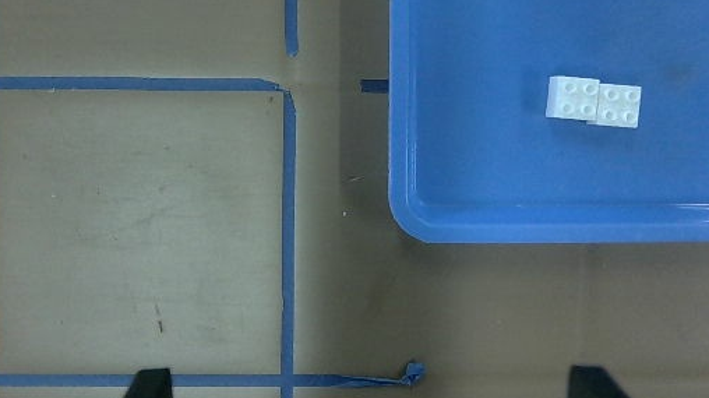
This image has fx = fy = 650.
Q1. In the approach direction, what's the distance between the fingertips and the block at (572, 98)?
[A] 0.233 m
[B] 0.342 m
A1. B

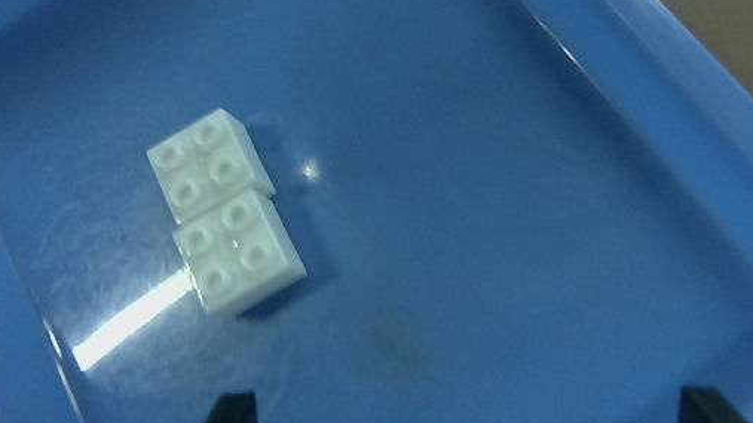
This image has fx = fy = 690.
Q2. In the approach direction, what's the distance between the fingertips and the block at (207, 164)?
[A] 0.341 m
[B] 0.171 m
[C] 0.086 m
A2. C

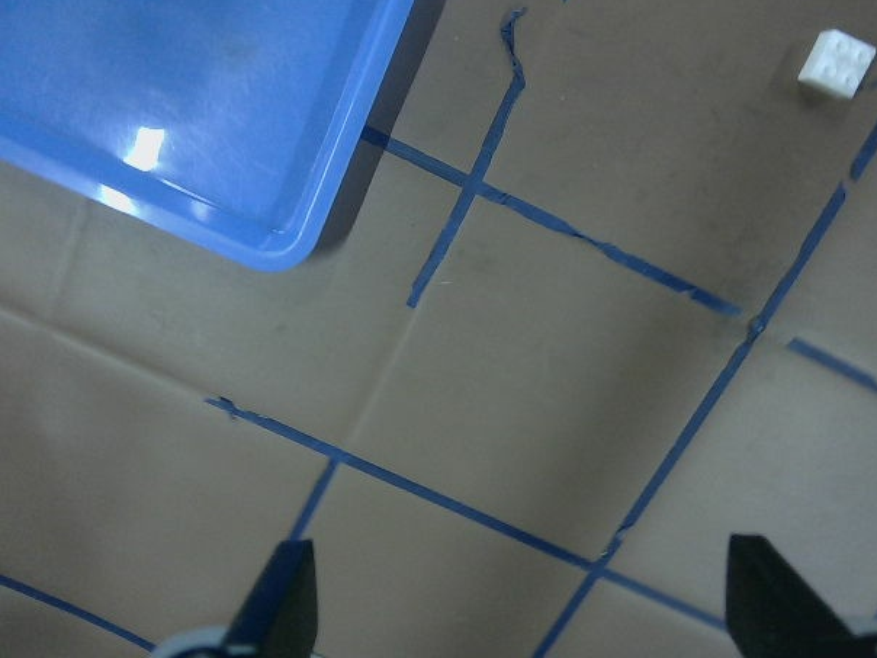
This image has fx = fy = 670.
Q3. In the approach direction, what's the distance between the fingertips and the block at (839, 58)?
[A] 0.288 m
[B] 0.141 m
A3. A

